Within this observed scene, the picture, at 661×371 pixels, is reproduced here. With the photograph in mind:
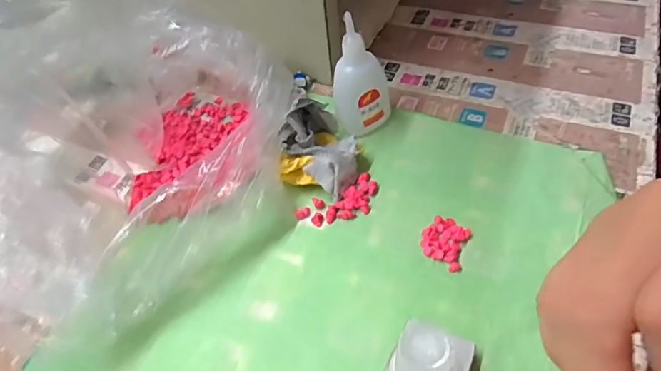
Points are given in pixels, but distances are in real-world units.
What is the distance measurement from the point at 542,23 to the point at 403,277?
12.02 inches

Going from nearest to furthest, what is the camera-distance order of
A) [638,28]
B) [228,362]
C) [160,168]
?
[228,362] → [160,168] → [638,28]

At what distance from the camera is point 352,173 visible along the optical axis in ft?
1.109

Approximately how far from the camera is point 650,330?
119 millimetres

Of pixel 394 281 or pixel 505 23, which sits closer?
pixel 394 281

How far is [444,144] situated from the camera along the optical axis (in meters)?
0.363

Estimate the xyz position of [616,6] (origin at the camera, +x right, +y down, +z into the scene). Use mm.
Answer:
(274, -171, 447)

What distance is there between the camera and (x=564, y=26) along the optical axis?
1.435 ft

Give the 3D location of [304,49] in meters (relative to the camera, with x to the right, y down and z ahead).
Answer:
(-0.023, -0.118, 0.405)

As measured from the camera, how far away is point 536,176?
0.335 metres

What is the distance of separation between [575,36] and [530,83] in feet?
0.252

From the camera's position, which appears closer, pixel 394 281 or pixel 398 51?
pixel 394 281

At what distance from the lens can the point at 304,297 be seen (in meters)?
0.289

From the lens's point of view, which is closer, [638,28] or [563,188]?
[563,188]

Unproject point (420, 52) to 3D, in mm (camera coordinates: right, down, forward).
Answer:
(85, -126, 441)

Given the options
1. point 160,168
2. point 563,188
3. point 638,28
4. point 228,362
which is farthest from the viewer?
point 638,28

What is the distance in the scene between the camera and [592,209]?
309 millimetres

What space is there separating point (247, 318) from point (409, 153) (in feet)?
0.562

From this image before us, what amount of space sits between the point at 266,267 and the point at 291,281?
21 mm

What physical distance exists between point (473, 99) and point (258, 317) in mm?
249

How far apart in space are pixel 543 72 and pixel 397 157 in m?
0.160

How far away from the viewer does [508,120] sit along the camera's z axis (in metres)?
0.371

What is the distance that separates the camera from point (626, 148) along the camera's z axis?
339mm
